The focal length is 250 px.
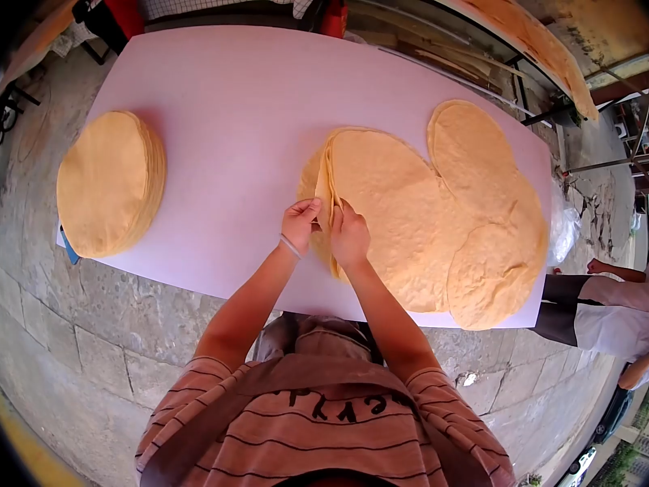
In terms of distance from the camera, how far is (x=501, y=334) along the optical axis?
1.51 meters

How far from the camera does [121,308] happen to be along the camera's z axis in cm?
113.2

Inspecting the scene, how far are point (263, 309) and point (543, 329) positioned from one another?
1513 mm

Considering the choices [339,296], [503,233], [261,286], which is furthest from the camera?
[503,233]

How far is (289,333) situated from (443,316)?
0.42 m

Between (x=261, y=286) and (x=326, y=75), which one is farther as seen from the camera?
(x=326, y=75)

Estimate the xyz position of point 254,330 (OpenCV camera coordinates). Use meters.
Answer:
(-0.116, 0.141, 0.381)

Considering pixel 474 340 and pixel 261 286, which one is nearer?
pixel 261 286

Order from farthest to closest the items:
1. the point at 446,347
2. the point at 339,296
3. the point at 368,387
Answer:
the point at 446,347, the point at 339,296, the point at 368,387

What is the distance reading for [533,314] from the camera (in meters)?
0.69

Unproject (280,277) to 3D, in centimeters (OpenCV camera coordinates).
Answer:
(-7.5, 5.8, 41.6)

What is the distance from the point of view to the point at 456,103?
24.61 inches

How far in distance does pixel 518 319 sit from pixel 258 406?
90.7cm

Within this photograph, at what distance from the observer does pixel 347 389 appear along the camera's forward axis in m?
0.25

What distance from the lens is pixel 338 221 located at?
44.8 cm

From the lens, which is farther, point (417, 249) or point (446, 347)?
point (446, 347)

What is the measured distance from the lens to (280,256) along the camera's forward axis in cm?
42.2

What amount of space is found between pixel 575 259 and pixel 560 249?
4.633 feet

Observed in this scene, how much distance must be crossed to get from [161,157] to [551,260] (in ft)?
6.04

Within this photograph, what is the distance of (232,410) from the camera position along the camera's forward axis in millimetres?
190

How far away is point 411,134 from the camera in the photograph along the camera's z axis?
614mm

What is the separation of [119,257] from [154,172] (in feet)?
0.78

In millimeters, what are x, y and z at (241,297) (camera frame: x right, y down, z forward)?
(-130, 84, 372)
